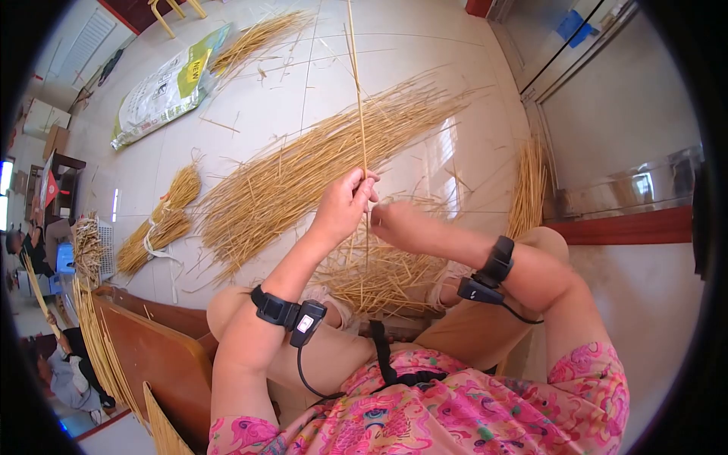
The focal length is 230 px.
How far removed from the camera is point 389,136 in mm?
712

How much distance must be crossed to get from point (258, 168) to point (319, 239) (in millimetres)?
573

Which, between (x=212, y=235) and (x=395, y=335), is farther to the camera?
(x=212, y=235)

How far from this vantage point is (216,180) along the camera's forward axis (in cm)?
77.4

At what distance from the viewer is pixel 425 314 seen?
0.68m

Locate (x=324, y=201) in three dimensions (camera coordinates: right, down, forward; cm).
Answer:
(-4.2, -2.6, 31.2)

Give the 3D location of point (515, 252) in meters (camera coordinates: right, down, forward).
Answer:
(0.212, 0.042, 0.254)

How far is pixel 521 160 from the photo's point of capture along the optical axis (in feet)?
2.18

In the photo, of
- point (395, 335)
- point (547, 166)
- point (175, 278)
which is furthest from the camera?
point (175, 278)

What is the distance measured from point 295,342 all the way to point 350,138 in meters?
0.62

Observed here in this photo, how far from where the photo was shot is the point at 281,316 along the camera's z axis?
275 mm

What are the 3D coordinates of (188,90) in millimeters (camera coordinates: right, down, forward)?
(-777, -608, 750)

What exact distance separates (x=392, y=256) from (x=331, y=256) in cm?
18.8

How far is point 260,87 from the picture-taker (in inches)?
31.06

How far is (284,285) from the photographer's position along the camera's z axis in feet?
0.92

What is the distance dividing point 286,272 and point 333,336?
0.722ft

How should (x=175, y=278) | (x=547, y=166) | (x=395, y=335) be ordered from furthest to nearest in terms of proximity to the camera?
1. (x=175, y=278)
2. (x=547, y=166)
3. (x=395, y=335)

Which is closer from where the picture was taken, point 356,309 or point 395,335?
point 395,335

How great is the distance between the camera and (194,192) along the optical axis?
734 millimetres

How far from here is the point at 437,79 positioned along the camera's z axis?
728 millimetres

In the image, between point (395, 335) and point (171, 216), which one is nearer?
point (395, 335)

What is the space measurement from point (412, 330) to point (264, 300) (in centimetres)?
39.1

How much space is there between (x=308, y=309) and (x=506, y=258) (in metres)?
0.27
